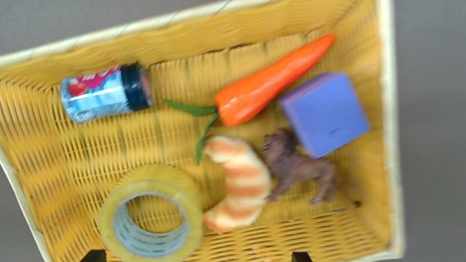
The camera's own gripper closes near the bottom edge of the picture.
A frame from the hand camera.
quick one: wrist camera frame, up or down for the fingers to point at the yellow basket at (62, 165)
Direction: up.
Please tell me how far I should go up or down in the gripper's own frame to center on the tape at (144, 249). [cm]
Move 8.1 cm down.
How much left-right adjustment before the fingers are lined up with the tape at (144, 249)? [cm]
Looks like 7.7 cm to the left.
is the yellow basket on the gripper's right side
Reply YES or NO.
NO
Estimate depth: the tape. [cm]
It's 35.7 cm away.
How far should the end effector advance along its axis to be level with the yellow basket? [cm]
The yellow basket: 20.5 cm.
